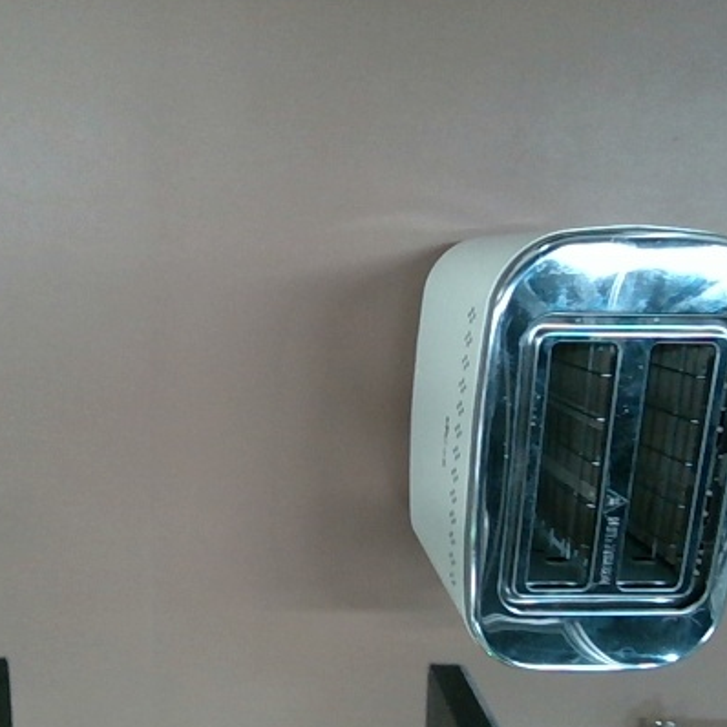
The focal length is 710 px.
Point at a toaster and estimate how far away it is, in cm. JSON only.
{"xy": [592, 362], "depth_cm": 37.9}
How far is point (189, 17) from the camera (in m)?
0.485
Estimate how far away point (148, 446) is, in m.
0.552
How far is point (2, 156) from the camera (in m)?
0.502
